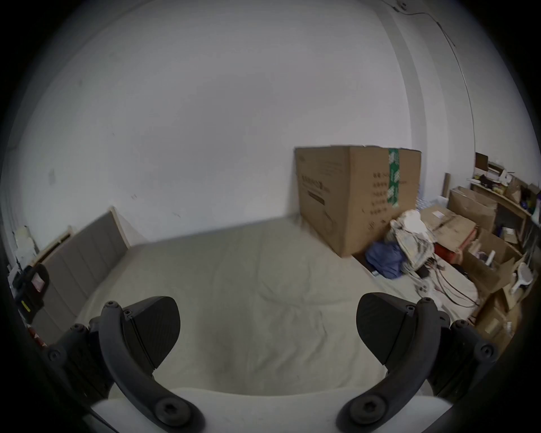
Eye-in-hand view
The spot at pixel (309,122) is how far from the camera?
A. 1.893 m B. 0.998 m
B. 0.998 m

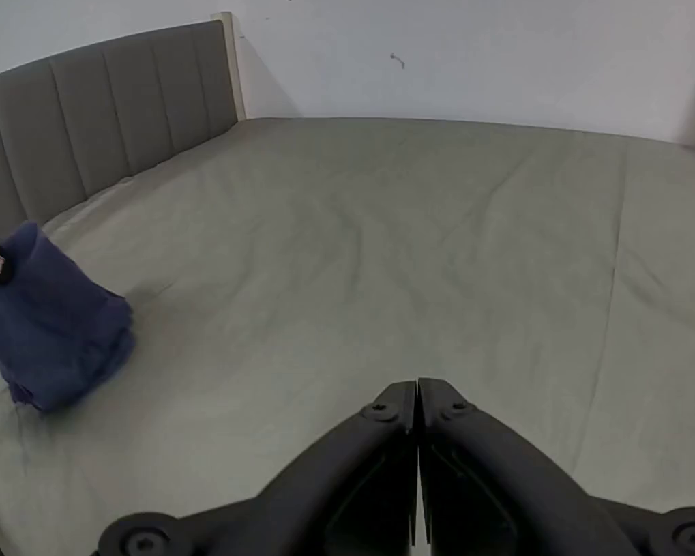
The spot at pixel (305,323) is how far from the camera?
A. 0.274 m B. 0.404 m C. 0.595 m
B. 0.404 m

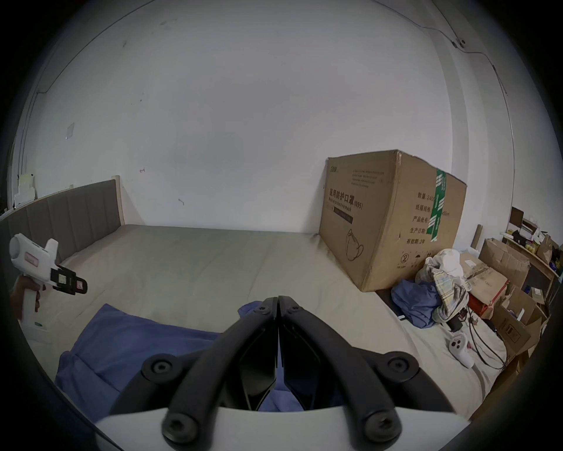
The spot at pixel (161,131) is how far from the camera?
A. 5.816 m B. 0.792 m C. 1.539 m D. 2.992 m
B. 0.792 m

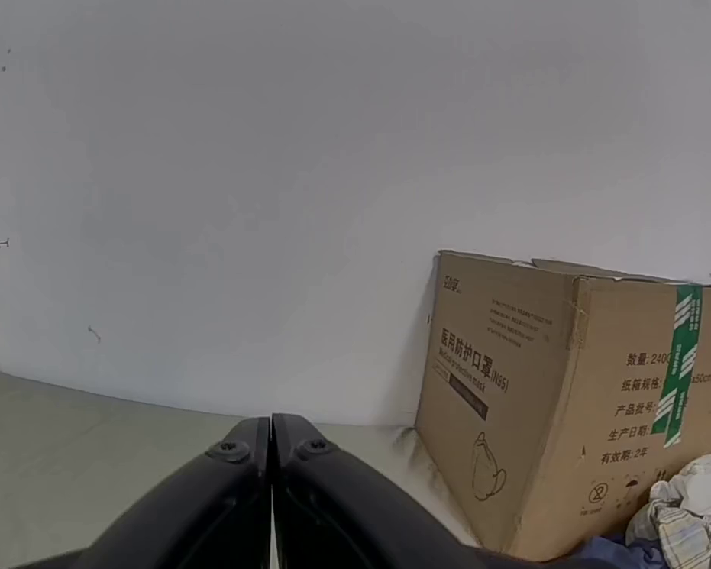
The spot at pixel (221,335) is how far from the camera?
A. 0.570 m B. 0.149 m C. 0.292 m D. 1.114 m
D. 1.114 m

